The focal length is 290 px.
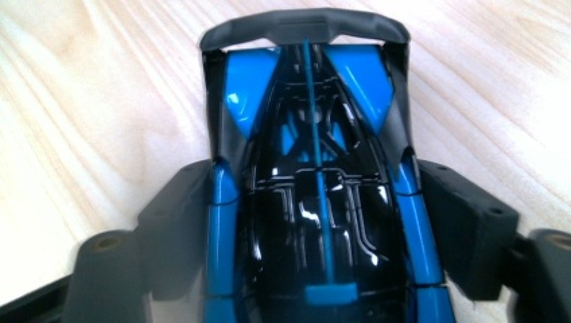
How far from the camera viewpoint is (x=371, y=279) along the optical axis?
0.069 m

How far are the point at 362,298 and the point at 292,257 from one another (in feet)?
0.062

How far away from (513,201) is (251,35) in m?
0.108

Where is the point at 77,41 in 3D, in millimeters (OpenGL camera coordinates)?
(-99, 57, -138)

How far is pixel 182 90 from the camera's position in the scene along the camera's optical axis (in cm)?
12.6

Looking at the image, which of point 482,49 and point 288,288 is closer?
point 288,288

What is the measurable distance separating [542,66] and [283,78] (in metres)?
0.126

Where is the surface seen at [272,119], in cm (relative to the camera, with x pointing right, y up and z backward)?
(-0.3, 1.1, -8.0)

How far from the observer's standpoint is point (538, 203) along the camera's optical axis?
10.6cm

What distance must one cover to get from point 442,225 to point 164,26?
14.4 centimetres

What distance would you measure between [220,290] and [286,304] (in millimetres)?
16

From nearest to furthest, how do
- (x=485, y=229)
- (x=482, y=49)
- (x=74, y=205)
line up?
(x=485, y=229) → (x=74, y=205) → (x=482, y=49)

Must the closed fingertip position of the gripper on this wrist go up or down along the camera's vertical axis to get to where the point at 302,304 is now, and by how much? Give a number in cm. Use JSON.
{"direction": "down", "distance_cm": 2.7}

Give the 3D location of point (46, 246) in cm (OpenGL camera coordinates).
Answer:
(-8.3, -3.0, -10.1)

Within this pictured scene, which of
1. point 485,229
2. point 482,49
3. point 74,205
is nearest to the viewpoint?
point 485,229

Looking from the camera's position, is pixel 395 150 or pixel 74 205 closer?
pixel 395 150

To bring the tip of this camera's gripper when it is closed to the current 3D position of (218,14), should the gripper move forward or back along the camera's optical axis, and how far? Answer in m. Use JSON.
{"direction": "forward", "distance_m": 0.031}

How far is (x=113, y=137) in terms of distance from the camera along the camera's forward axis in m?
0.118

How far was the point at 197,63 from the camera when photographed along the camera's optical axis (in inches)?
5.19

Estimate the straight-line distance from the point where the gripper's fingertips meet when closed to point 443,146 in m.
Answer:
0.055

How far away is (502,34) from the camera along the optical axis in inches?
5.40

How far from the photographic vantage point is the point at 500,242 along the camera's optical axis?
0.203ft

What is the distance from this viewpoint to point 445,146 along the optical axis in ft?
0.376

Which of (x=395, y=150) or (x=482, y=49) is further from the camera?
(x=482, y=49)

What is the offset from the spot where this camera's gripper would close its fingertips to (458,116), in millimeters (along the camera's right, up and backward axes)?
(63, 25, -8)

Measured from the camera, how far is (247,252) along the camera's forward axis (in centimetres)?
7.3
